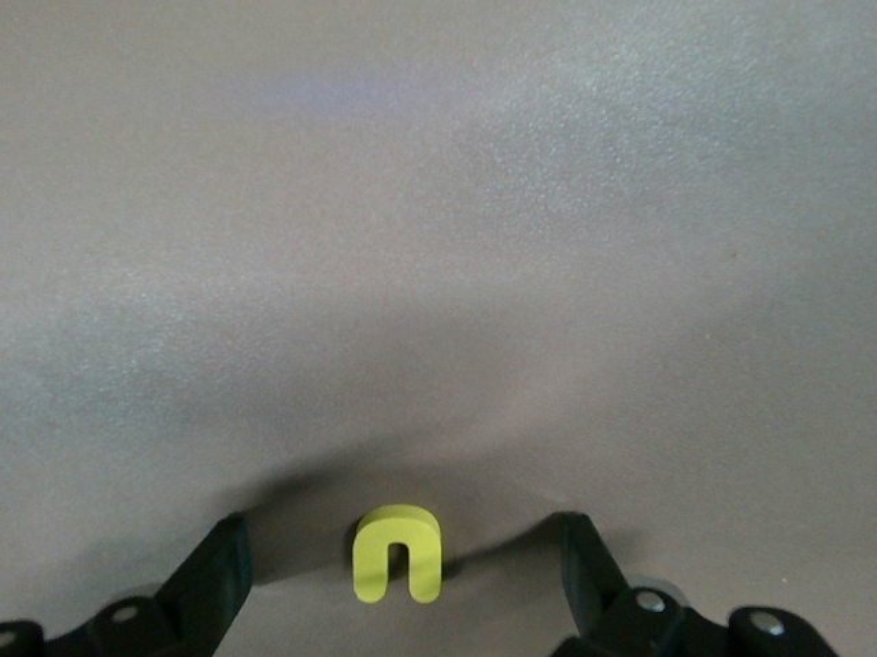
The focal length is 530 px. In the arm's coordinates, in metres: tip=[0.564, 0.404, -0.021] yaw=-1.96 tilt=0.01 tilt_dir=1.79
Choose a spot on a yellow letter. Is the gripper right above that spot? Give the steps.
Yellow letter: at (398, 530)
Where the gripper would land: (406, 523)
Offset right in the picture ≈ 0.000 m
Offset up in the picture ≈ 0.012 m
Picture right, in the arm's axes = (cos(yaw), sin(yaw)) = (cos(-1.96), sin(-1.96)) = (-0.379, -0.925)
Picture up, in the arm's axes = (-sin(yaw), cos(yaw)) = (0.925, -0.379)
Move = offset right * picture right + offset up * picture up = 0.000 * (-0.379, -0.925) + 0.012 * (0.925, -0.379) = (0.011, -0.005) m
Target = tip + move = (0.564, 0.404) + (0.011, -0.005) = (0.575, 0.399) m
Distance to move = sqrt(0.011^2 + (-0.005)^2) = 0.012 m
Lined up (within 0.02 m)? 0.012 < 0.02, so yes
